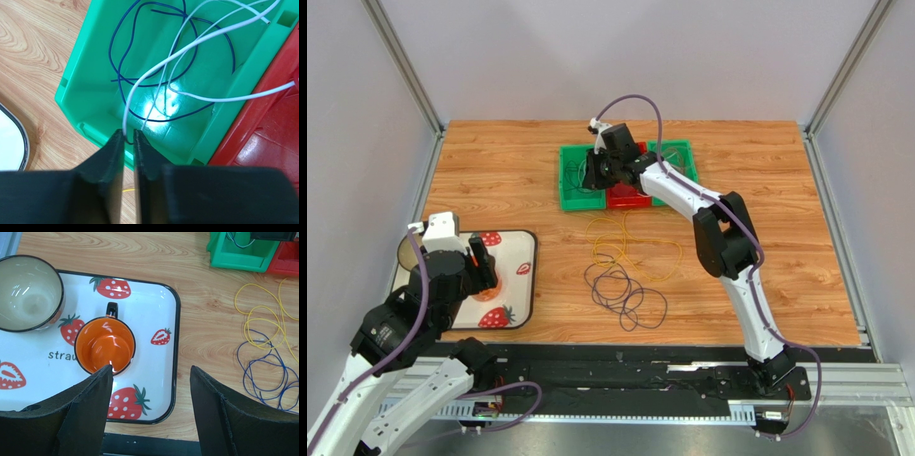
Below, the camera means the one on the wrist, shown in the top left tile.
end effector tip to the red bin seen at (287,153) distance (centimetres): 13
